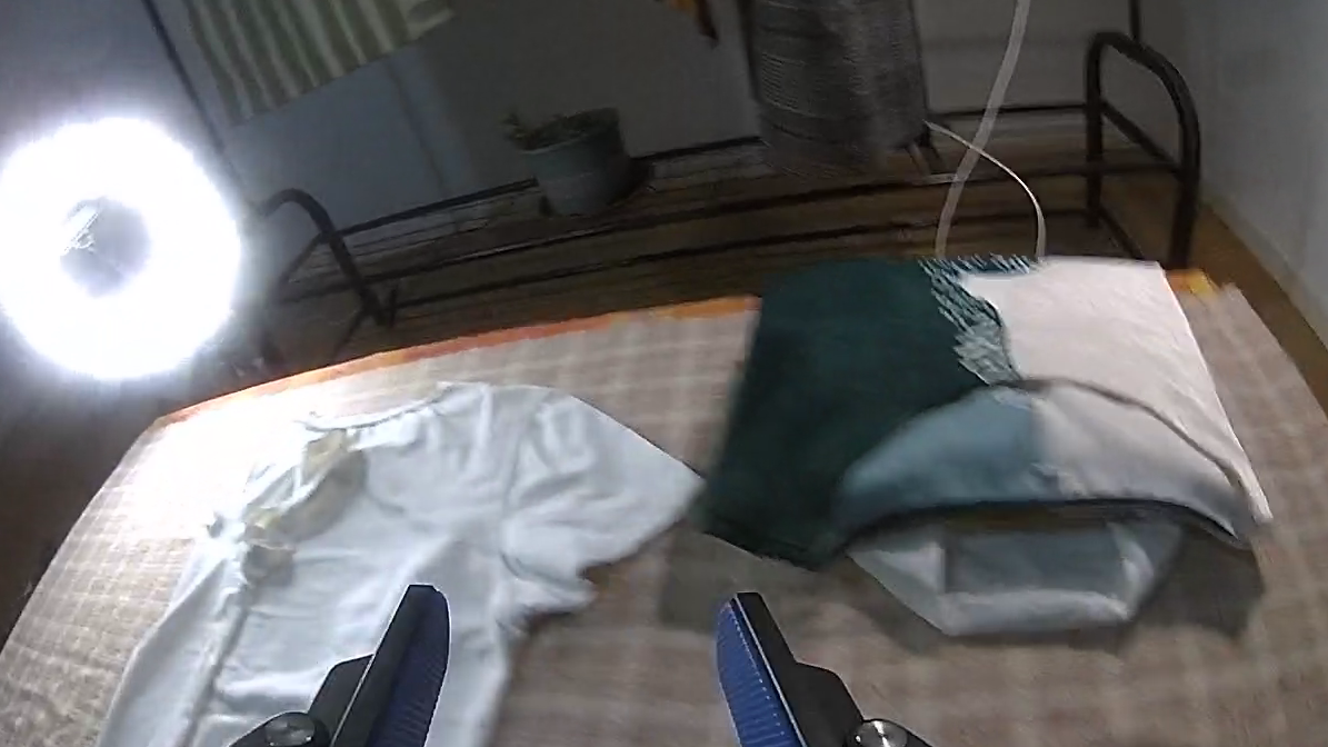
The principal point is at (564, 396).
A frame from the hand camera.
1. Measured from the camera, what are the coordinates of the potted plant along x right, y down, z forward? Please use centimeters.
(1.1, -35.0, 87.0)
